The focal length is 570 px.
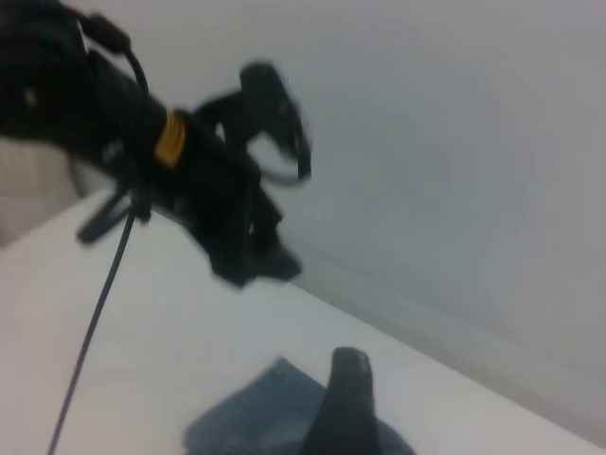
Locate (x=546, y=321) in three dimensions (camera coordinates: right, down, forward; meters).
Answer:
(0.346, 0.124, 0.809)

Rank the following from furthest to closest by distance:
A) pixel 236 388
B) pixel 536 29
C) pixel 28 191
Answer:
pixel 28 191 > pixel 236 388 > pixel 536 29

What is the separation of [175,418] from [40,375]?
21.5 cm

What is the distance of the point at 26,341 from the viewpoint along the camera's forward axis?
0.886 metres

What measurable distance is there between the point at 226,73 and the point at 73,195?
0.551 metres

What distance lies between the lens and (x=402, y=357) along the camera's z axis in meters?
0.884

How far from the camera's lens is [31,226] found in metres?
1.241

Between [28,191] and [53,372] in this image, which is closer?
[53,372]

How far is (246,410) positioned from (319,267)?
1.028 feet

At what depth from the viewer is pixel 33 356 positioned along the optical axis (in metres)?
0.865

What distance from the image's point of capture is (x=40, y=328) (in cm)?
90.6

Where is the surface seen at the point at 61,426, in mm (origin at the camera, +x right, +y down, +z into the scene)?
(-318, 259, 781)

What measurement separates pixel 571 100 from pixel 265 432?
53.9 centimetres

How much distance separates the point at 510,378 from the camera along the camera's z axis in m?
0.871

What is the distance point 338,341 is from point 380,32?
18.30 inches

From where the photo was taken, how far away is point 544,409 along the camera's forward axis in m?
0.836

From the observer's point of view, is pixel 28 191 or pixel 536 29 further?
pixel 28 191

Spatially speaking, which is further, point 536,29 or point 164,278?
point 164,278

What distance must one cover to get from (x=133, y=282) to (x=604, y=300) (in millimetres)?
714

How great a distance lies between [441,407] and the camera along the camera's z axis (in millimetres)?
821

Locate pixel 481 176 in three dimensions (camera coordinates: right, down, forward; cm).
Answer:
(23.0, -7.1, 72.7)

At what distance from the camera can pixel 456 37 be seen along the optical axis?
63.4 centimetres

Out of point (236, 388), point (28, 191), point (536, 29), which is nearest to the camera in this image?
point (536, 29)
